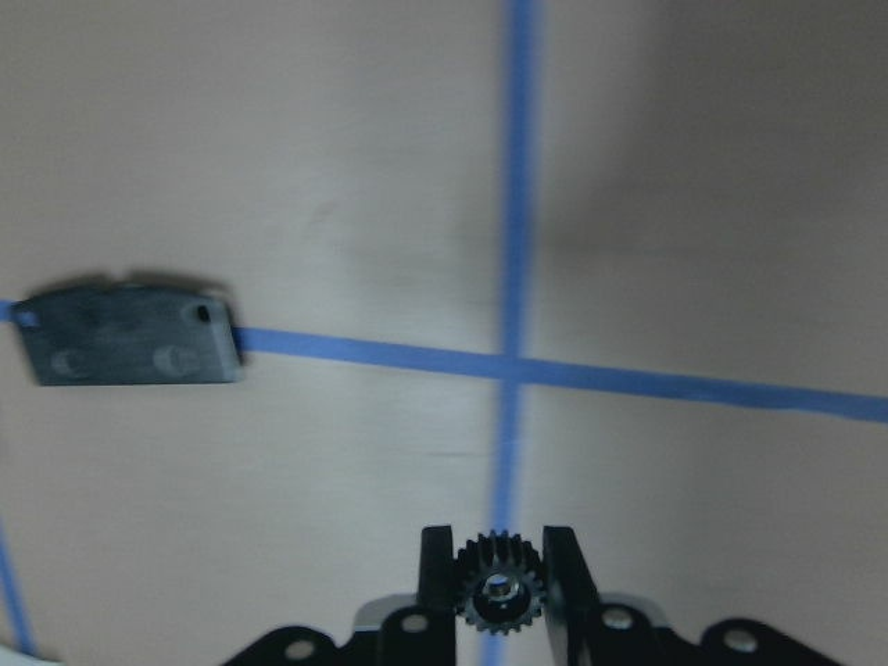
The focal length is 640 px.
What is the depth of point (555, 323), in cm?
23.5
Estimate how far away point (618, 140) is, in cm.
21.0
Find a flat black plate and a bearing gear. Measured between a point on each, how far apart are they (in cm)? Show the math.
Flat black plate: pixel (132, 340), depth ~ 25.3 cm
Bearing gear: pixel (496, 602), depth ~ 12.3 cm
Gap across the image ~ 14.2 cm
Depth gap = 25.3 - 12.3 = 13.0 cm
Straight-line distance = sqrt(gap across the image**2 + depth gap**2) = sqrt(14.2**2 + 13.0**2) = 19.3 cm
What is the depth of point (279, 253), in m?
0.24
